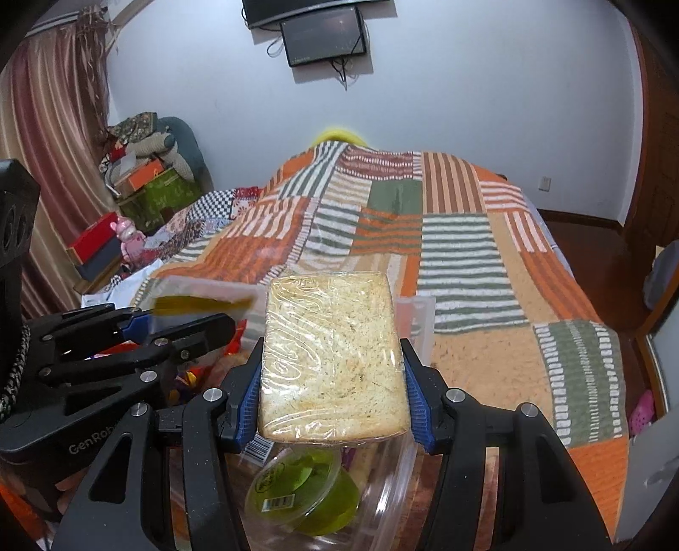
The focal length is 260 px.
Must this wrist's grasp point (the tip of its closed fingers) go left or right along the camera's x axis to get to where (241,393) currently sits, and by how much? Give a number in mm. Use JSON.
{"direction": "left", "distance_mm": 30}

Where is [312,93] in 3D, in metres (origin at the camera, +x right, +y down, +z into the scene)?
(-0.100, -0.988, 1.112)

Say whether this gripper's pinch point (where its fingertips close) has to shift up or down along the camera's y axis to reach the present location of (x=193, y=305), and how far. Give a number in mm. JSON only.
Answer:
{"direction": "up", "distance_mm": 23}

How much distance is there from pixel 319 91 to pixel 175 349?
4.684ft

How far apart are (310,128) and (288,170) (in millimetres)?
786

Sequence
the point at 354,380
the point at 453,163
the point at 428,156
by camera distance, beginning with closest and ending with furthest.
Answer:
the point at 354,380 → the point at 453,163 → the point at 428,156

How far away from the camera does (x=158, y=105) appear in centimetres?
119.3

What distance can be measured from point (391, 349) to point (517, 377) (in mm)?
140

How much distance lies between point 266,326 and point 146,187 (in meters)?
1.563

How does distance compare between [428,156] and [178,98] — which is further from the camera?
[178,98]

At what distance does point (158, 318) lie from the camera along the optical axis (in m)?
0.122

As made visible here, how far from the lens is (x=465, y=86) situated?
909mm

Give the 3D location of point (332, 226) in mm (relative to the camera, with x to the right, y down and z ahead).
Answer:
(2, -97, 452)

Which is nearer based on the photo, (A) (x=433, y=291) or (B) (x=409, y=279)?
(A) (x=433, y=291)

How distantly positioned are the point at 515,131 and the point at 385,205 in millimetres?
1225

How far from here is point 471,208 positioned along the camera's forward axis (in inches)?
16.47

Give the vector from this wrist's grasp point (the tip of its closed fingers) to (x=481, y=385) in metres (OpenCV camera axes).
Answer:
(0.110, 0.040, 0.032)

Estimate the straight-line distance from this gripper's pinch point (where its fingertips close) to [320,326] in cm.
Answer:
3.6

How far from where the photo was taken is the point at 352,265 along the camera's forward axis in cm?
38.7

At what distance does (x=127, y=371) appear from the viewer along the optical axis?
0.249 feet

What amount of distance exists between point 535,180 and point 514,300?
149.5 cm

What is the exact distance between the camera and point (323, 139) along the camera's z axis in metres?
1.285

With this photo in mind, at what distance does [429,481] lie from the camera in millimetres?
119

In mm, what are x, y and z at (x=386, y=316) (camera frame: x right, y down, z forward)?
(22, 14, 103)

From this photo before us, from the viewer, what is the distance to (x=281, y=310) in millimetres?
105

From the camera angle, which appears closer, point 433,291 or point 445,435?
point 445,435

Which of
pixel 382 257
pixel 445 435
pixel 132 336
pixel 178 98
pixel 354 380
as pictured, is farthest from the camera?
pixel 178 98
